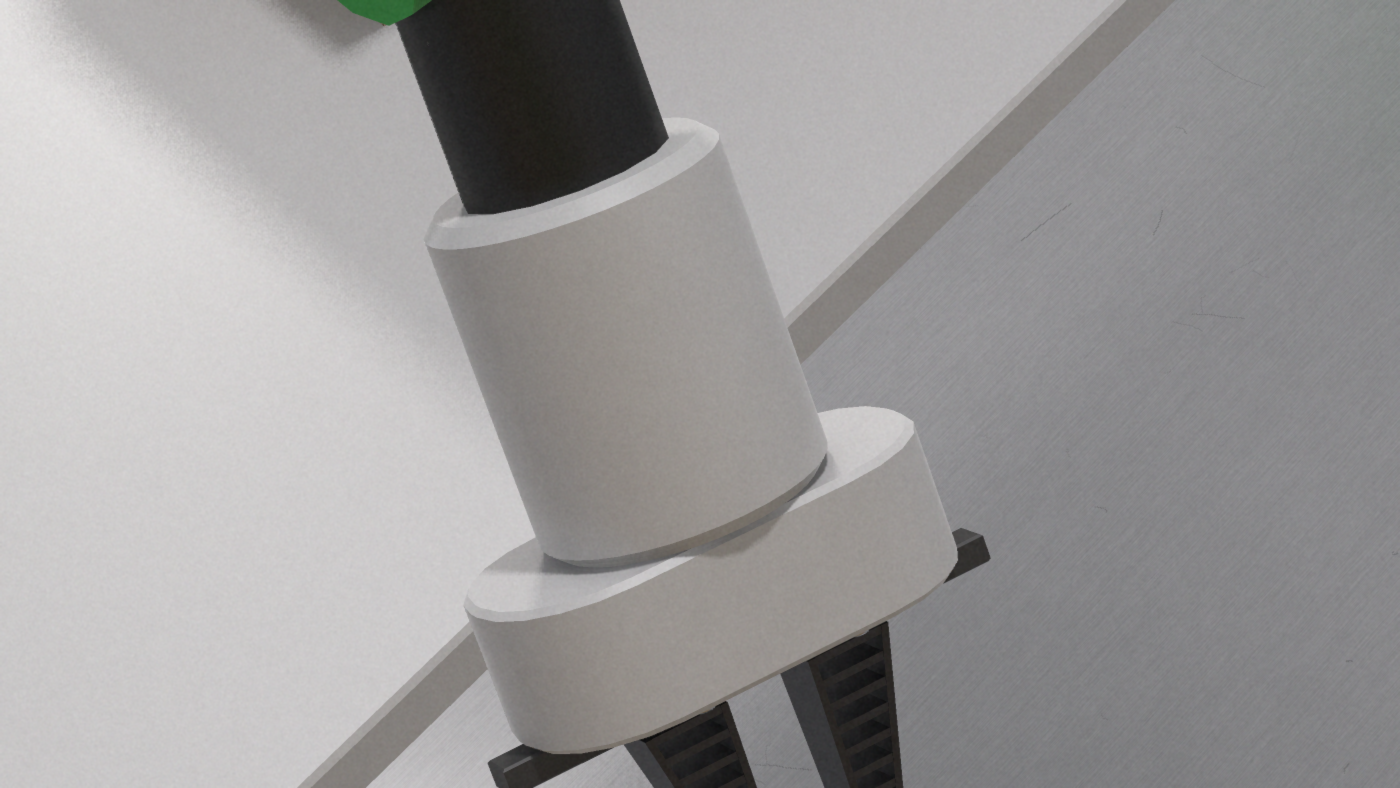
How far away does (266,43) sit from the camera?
4.073 feet

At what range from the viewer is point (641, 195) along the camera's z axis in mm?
719

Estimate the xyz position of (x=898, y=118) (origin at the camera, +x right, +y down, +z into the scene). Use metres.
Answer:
(0.061, -0.084, 1.221)

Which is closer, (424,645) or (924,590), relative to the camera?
(924,590)

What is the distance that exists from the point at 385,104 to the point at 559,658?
20.30 inches

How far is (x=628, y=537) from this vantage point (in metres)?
0.734

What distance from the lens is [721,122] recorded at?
1.221m

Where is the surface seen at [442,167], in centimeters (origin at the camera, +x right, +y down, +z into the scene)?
(-7.8, -6.9, 121.3)

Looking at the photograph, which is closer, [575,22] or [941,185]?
[575,22]

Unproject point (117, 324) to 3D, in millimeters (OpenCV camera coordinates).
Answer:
(-172, -21, 1181)

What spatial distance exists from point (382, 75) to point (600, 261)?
1.728 ft

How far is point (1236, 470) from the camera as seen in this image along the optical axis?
217.0 cm

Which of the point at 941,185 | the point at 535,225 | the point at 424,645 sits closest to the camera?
the point at 535,225

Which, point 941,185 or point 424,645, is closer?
point 424,645

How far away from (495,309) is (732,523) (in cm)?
5.9

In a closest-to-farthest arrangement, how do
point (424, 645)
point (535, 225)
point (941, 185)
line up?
point (535, 225) < point (424, 645) < point (941, 185)

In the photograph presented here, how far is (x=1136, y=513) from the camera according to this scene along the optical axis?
2.155m

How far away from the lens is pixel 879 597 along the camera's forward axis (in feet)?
2.466

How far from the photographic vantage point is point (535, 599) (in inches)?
29.12

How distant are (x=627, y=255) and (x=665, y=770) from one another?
0.104 meters

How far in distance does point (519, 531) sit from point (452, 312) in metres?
0.399

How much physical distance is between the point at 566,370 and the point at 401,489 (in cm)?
42.6

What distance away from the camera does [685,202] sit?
28.51 inches
